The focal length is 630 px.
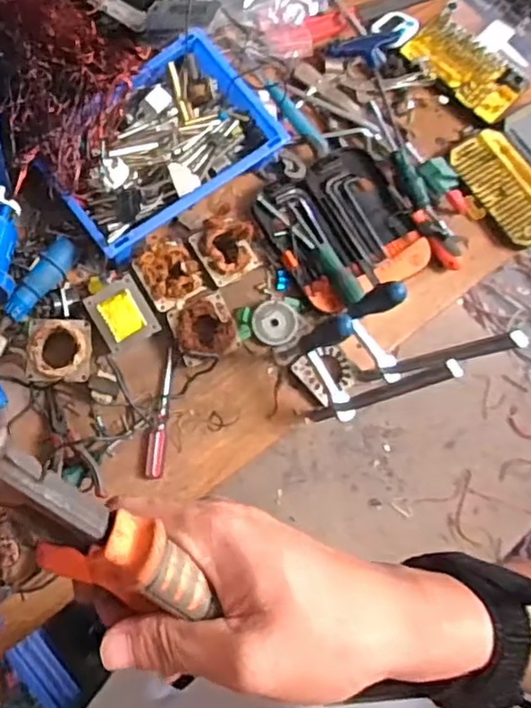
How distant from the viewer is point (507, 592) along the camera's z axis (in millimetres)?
299

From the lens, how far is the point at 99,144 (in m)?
0.82

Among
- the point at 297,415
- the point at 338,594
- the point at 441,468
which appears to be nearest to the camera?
the point at 338,594

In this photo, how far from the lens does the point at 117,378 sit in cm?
83.3

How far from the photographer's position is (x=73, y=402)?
2.689ft

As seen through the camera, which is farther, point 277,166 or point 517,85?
point 517,85

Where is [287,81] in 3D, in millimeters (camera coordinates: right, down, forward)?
(31, -429, 968)

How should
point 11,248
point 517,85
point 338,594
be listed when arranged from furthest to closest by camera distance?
point 517,85 → point 11,248 → point 338,594

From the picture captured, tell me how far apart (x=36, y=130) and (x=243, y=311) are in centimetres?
37.5

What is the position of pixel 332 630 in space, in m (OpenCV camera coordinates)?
(0.021, 0.100, 0.257)

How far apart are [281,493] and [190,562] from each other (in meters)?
1.37

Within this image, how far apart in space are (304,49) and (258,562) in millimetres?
971

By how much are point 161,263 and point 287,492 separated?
0.89m

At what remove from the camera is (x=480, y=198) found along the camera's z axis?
43.11 inches

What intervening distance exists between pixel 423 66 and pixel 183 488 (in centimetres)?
76.9

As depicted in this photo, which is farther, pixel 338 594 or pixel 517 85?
pixel 517 85

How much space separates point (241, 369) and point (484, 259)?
1.420ft

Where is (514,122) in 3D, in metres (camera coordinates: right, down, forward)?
(0.396, -0.388, 1.103)

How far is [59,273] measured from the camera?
81.1 cm

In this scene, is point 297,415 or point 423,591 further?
point 297,415

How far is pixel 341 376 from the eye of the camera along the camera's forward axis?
935mm

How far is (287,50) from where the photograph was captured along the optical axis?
3.319 feet

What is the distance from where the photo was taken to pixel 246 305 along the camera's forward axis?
3.045 feet
